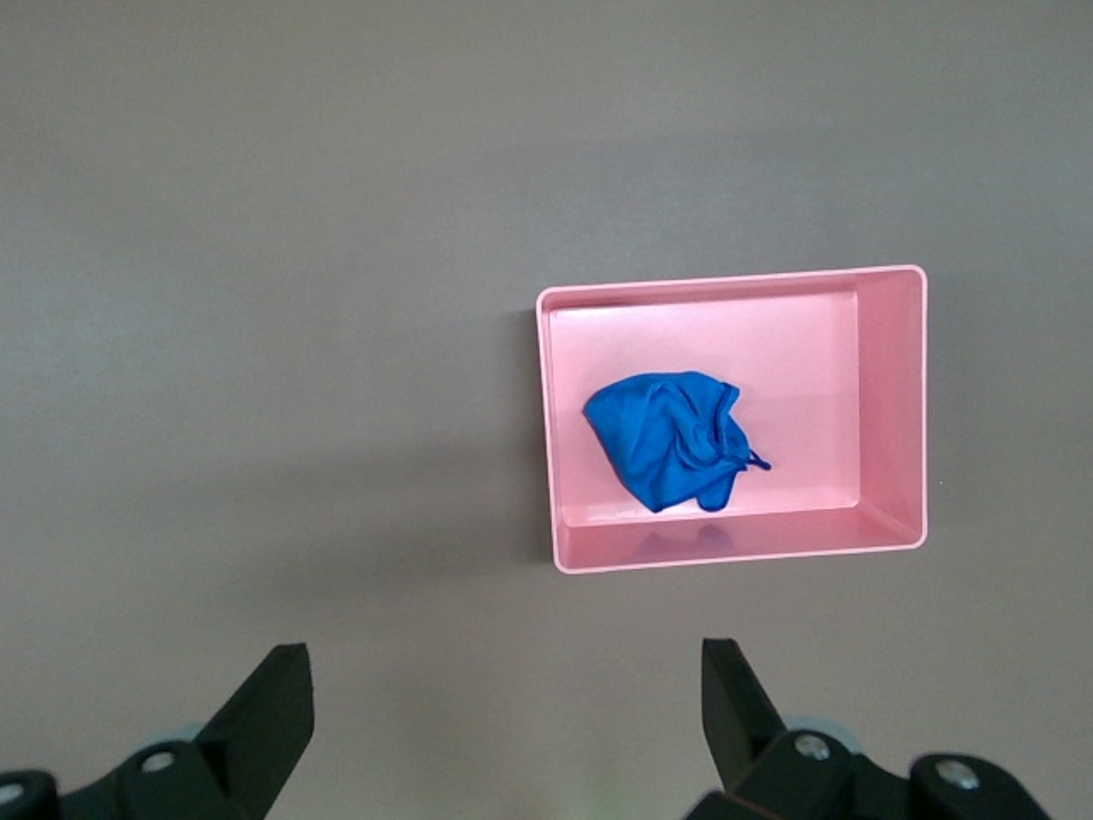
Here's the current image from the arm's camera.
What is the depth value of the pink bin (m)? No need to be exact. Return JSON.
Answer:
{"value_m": 0.59}
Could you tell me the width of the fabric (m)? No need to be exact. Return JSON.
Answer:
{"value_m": 0.12}
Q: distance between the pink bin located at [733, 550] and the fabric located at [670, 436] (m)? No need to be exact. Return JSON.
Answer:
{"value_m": 0.12}
